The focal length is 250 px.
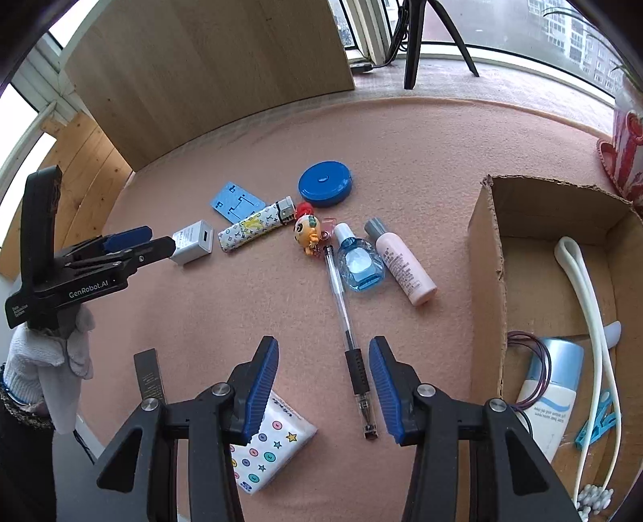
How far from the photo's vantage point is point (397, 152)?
21.5 cm

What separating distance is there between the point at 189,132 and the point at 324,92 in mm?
268

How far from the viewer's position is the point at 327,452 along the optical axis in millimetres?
146

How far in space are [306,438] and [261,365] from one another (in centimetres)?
8.1

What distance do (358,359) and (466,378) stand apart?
76 mm

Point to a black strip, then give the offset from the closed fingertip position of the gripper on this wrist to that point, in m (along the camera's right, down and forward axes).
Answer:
(148, 375), offset (-0.200, 0.074, 0.088)

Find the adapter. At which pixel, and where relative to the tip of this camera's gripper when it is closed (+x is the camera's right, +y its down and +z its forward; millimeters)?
[193, 243], offset (-133, -73, 97)

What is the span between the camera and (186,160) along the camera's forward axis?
0.350m

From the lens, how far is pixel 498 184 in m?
0.113

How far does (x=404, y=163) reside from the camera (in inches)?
8.21

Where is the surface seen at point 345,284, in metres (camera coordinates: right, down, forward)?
(0.017, 0.004, 0.186)

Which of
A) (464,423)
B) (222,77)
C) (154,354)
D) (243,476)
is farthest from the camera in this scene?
(222,77)

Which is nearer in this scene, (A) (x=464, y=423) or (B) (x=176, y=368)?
(A) (x=464, y=423)

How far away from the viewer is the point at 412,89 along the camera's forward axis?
10.00 inches

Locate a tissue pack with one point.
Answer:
(273, 446)

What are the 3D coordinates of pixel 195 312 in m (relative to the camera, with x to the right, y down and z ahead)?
(-0.127, 0.033, 0.223)

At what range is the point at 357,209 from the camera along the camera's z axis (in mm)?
206

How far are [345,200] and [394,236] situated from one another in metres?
0.067

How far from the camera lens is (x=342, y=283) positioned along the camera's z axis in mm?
186

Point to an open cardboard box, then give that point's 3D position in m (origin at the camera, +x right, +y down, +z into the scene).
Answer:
(488, 257), at (0.089, -0.012, 0.112)

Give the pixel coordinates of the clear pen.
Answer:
(338, 292)

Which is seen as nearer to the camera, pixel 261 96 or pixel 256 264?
pixel 256 264
